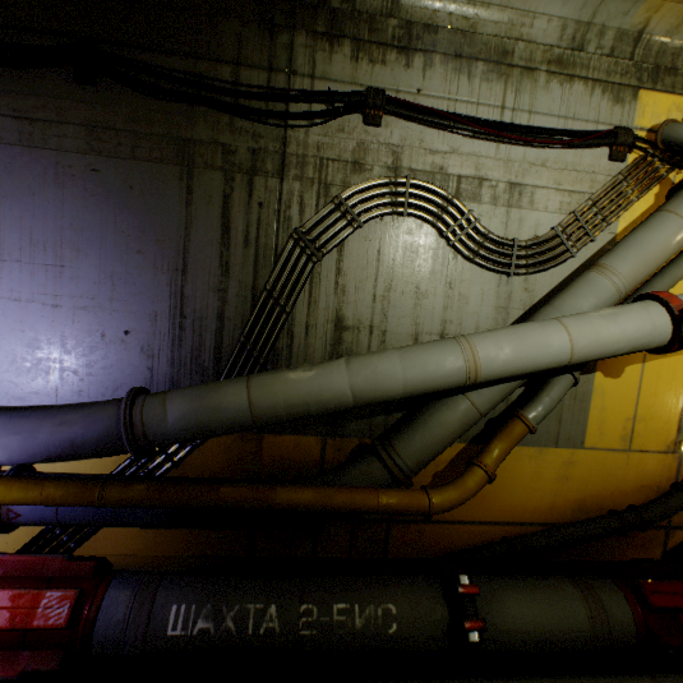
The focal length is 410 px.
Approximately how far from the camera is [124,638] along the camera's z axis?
3.74 m

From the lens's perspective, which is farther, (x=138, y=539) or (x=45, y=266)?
(x=138, y=539)

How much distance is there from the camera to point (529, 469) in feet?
17.3

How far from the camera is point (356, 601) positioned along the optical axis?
408cm

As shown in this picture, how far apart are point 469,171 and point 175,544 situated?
561 centimetres

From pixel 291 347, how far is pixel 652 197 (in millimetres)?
4827

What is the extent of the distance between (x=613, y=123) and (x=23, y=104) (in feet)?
21.5

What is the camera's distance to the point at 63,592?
381cm

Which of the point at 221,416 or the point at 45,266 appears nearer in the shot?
the point at 221,416

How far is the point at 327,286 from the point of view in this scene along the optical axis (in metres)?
4.72

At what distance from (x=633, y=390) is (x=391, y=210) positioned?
12.9 ft

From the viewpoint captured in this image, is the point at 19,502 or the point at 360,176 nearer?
the point at 19,502

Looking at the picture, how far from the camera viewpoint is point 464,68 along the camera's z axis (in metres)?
4.51

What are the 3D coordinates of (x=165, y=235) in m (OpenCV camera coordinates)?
(-1.92, -1.17, 4.49)

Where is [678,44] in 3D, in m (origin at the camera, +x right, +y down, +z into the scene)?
(3.98, -3.51, 4.59)

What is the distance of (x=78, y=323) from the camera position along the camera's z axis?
4547 mm

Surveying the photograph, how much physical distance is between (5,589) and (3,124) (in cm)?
446

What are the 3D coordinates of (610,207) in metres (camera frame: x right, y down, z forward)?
(3.26, -1.63, 4.80)

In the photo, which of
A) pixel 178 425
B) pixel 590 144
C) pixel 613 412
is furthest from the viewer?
pixel 613 412

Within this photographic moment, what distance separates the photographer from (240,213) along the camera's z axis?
14.8 feet

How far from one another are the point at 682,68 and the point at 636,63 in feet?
1.96

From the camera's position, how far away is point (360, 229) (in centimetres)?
466

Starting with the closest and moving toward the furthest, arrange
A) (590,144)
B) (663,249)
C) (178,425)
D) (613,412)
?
(178,425) < (663,249) < (590,144) < (613,412)
